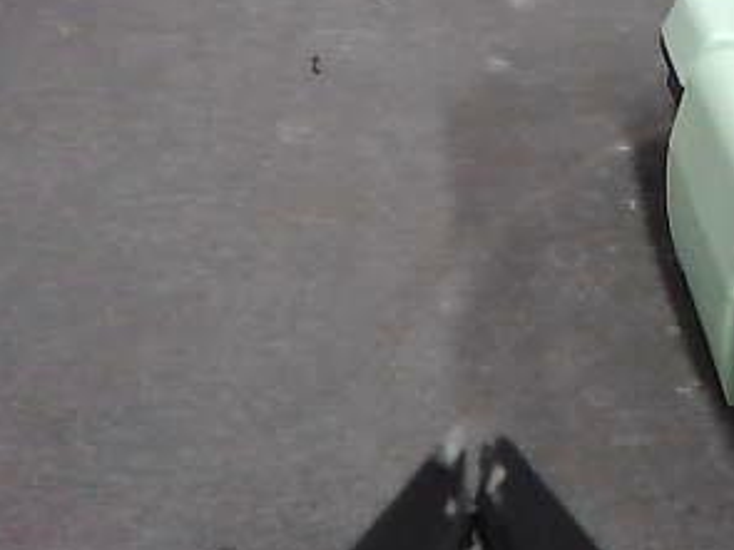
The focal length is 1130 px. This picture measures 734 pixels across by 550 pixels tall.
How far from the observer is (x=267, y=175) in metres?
0.391

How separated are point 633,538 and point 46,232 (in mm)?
199

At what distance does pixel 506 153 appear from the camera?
0.410m

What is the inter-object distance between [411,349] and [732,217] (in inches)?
3.81

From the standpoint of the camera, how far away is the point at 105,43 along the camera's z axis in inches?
18.25

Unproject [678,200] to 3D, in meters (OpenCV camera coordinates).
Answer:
(0.094, -0.022, 0.333)

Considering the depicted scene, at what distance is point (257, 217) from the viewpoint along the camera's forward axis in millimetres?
370

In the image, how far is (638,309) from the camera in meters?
0.339

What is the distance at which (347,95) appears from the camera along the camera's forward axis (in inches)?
17.30

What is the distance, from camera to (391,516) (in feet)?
0.338

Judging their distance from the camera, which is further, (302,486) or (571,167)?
(571,167)

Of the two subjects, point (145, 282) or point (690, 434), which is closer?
point (690, 434)

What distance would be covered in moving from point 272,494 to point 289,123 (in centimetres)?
17.9

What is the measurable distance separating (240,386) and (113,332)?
4.2 centimetres

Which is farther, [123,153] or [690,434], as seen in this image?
[123,153]

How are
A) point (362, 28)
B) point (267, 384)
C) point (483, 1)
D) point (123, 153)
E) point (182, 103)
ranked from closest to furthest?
1. point (267, 384)
2. point (123, 153)
3. point (182, 103)
4. point (362, 28)
5. point (483, 1)

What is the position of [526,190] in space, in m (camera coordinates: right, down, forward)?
(0.055, -0.030, 0.390)

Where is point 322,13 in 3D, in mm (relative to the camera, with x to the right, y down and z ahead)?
(-20, -117, 501)

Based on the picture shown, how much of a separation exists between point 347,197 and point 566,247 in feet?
0.248

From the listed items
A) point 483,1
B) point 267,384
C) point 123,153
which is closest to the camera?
point 267,384

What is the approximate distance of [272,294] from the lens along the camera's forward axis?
33.8 cm

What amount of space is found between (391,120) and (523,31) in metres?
0.108

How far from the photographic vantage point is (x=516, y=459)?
0.365 ft
